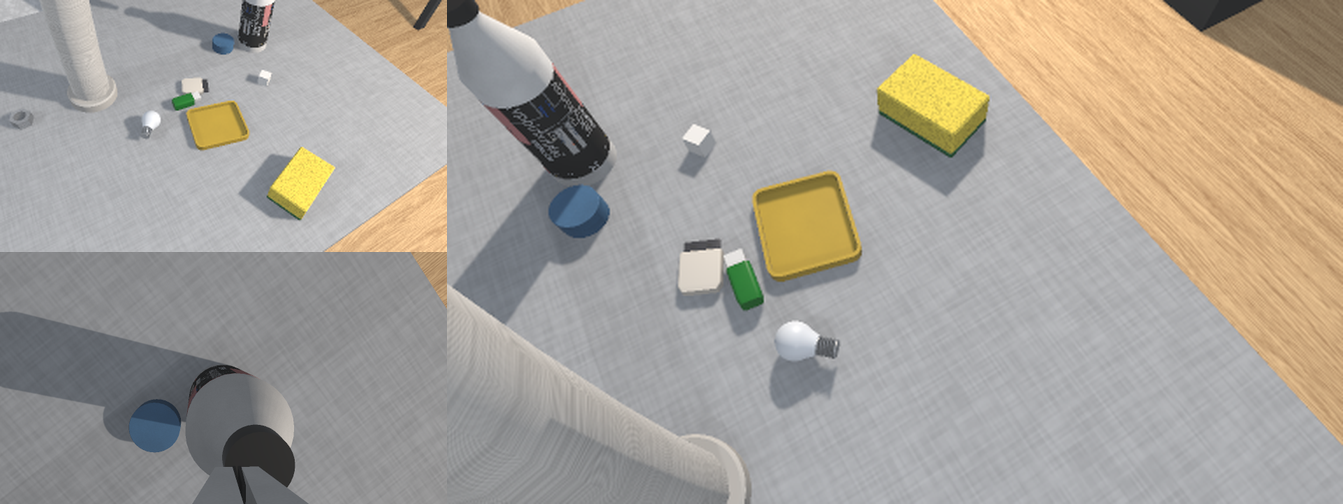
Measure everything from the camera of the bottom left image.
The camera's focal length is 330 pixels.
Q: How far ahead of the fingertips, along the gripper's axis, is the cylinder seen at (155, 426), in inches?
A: 7.5 inches
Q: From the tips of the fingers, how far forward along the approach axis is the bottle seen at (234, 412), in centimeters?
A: 4.7 centimeters
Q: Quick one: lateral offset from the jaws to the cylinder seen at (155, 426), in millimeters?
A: left by 62 millimeters
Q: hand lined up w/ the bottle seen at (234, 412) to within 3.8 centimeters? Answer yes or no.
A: yes
